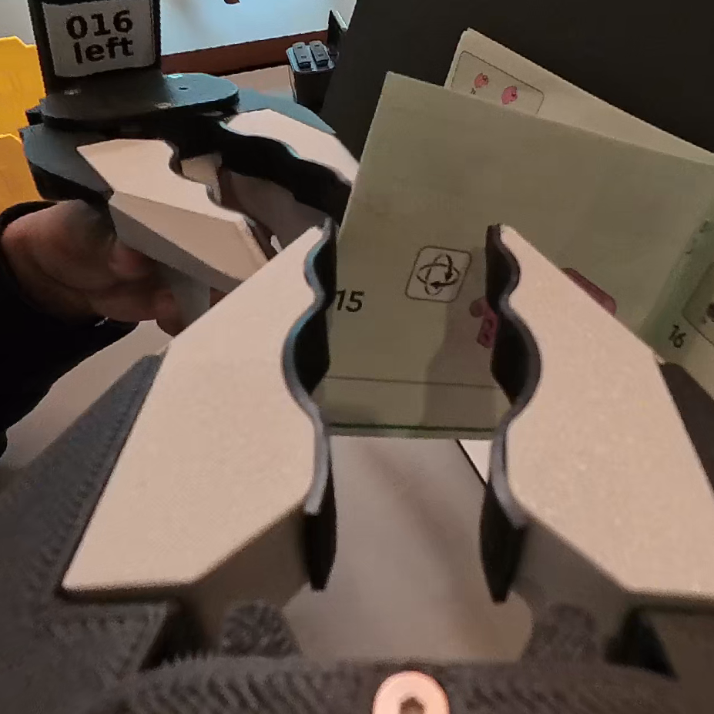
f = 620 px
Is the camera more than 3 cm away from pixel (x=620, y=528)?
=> yes
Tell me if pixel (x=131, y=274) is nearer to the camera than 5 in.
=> no
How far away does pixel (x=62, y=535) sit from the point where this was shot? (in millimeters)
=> approx. 74 mm
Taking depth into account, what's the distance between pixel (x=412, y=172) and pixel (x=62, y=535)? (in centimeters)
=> approx. 10.3 cm
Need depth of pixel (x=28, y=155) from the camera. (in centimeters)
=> approx. 20.1 cm
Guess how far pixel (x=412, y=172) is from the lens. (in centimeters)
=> approx. 14.2 cm
